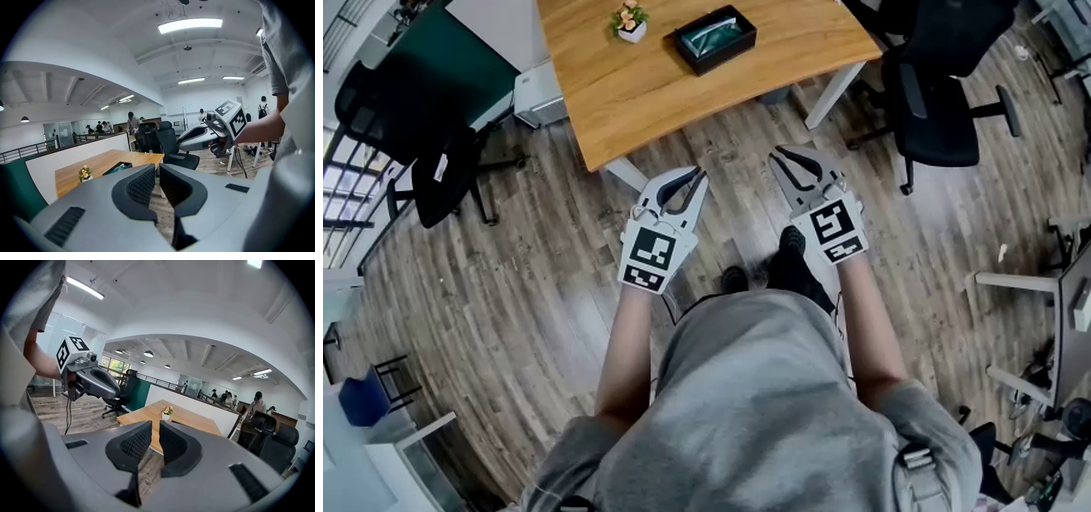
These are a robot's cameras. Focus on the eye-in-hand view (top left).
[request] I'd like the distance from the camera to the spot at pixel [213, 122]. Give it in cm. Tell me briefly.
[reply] 18 centimetres from the camera.
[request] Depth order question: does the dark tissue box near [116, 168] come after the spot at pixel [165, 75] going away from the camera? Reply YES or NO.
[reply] NO
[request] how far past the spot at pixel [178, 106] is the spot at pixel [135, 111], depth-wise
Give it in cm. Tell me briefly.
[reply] Just about 116 centimetres.
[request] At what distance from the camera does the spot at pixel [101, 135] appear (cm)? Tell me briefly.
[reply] 231 centimetres.
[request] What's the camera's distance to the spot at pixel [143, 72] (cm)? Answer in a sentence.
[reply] It's about 277 centimetres away.
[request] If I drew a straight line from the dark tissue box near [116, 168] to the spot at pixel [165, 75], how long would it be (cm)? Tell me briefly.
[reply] Straight line: 447 centimetres.
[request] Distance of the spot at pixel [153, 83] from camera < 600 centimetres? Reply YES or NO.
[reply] YES
